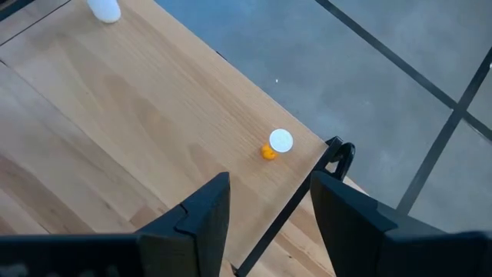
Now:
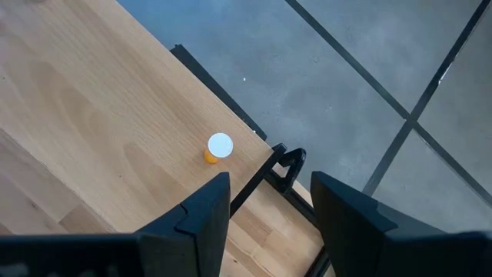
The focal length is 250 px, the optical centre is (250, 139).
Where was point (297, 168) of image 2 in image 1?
[347, 164]
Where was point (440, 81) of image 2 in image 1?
[490, 65]
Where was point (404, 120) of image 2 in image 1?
[451, 110]
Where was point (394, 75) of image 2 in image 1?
[437, 62]
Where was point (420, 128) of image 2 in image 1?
[471, 117]
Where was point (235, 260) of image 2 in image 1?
[290, 256]
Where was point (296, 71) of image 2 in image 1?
[329, 68]
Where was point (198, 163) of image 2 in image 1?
[256, 160]
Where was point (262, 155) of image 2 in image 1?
[317, 150]
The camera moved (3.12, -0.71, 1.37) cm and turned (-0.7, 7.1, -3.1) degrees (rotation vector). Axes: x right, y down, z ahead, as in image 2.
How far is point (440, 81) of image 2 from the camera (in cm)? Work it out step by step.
In image 1: (490, 65)
Lens distortion: small
Without the rotation = (490, 65) rotated by (0.7, -7.1, 3.1) degrees = (440, 80)
Disparity in y = 80 - 81 = -1 px, too small to triangulate
Depth by eye: about 202.2 cm
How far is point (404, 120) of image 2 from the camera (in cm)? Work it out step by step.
In image 1: (451, 110)
Lens distortion: small
Without the rotation = (451, 110) rotated by (0.7, -7.1, 3.1) degrees = (406, 119)
Disparity in x = 406 - 404 = 2 px, too small to triangulate
Depth by eye: about 179.5 cm
